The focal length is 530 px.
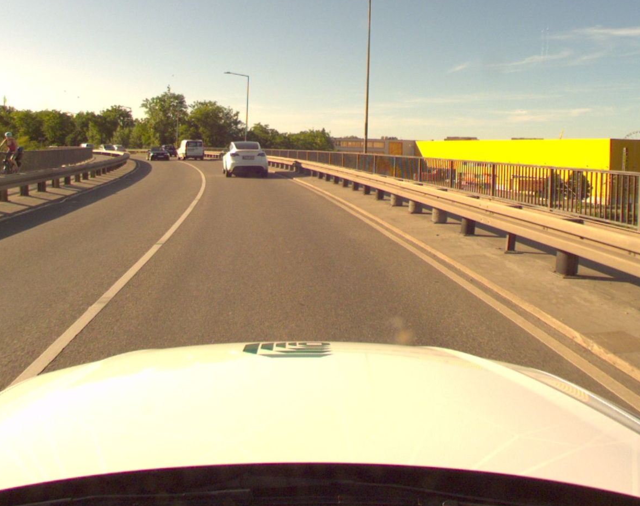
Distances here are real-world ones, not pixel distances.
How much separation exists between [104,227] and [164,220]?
121cm

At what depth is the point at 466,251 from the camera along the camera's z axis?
730 cm

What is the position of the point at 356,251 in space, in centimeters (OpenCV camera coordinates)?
(51, -5, 777)

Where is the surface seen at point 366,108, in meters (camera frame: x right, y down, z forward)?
(2.22, -6.77, 24.86)

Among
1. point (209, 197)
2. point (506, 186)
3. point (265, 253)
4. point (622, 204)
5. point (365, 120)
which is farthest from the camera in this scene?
point (365, 120)

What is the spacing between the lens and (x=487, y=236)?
836cm

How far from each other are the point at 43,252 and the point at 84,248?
1.84ft

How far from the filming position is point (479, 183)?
14324mm

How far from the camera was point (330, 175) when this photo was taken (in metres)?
20.2

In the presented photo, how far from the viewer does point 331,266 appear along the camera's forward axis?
22.3 ft

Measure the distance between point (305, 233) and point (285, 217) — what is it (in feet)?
5.91

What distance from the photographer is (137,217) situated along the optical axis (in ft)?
36.1

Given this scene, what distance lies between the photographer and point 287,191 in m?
16.6

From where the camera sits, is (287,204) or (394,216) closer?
(394,216)

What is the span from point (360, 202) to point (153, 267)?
726 centimetres

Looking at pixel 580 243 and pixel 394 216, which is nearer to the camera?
pixel 580 243

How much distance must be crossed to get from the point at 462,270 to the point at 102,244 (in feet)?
17.2

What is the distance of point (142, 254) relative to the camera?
7356 mm

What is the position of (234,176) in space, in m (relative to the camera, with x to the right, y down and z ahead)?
(-3.88, -3.39, 23.81)

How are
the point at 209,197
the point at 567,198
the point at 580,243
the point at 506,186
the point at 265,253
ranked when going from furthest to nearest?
1. the point at 209,197
2. the point at 506,186
3. the point at 567,198
4. the point at 265,253
5. the point at 580,243

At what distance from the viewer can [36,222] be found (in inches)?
414

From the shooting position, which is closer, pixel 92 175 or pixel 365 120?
pixel 92 175

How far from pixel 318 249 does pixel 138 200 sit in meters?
8.07
